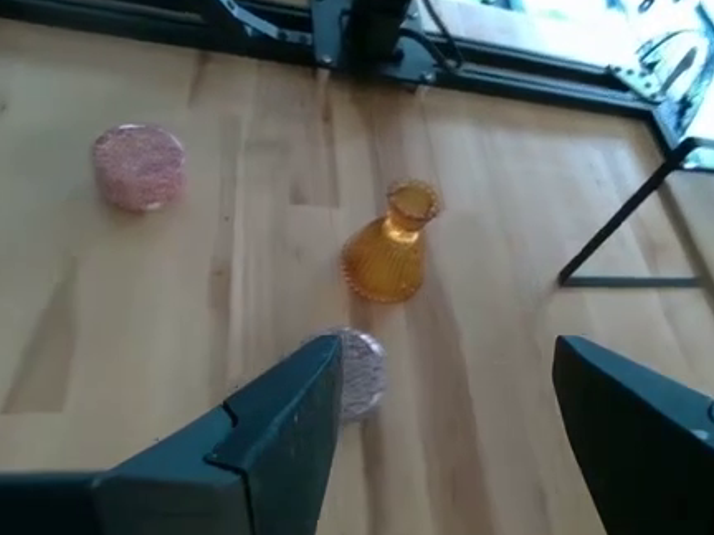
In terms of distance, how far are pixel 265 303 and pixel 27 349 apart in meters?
0.15

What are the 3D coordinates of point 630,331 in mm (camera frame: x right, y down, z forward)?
(250, 58, 467)

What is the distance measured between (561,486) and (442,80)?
423mm

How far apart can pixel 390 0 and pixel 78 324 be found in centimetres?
38.7

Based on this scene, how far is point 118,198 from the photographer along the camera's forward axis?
0.40 meters

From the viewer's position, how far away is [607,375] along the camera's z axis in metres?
0.08

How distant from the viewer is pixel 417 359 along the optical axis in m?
0.41

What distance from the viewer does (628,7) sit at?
265.5cm

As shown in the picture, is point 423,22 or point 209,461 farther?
point 423,22

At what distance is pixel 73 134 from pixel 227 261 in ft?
0.54

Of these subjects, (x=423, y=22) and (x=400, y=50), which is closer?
(x=400, y=50)

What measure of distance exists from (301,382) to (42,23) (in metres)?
0.55

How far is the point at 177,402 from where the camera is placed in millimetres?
354

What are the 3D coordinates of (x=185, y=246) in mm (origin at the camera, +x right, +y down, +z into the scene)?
(-127, -16, 414)

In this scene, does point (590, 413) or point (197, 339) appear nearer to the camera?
point (590, 413)

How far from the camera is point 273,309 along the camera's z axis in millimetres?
403

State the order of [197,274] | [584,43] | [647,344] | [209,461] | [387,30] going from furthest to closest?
1. [584,43]
2. [387,30]
3. [647,344]
4. [197,274]
5. [209,461]

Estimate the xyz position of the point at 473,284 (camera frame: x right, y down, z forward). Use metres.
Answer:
(0.101, 0.015, 0.455)

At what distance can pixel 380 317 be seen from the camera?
0.42 m

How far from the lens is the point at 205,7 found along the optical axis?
49.3 cm

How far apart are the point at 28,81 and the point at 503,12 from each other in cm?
55.4

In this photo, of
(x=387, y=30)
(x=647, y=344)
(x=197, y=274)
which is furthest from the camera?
(x=387, y=30)

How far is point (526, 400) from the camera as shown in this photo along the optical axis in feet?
1.34
